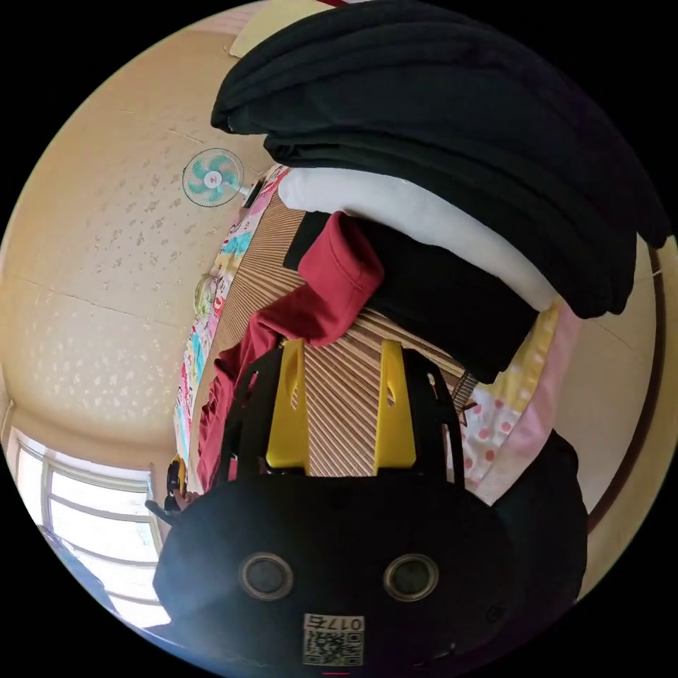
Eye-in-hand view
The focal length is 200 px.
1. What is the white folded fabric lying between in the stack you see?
The white folded fabric is between dark pieces of folded fabric.
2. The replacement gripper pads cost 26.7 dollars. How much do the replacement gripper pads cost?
The replacement gripper pads cost 26.7 dollars.
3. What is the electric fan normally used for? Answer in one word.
Cooling
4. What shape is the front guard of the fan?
Round
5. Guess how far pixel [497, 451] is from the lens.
0.145 m
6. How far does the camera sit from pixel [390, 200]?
0.162 m
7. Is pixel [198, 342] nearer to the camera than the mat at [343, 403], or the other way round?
The mat at [343, 403]
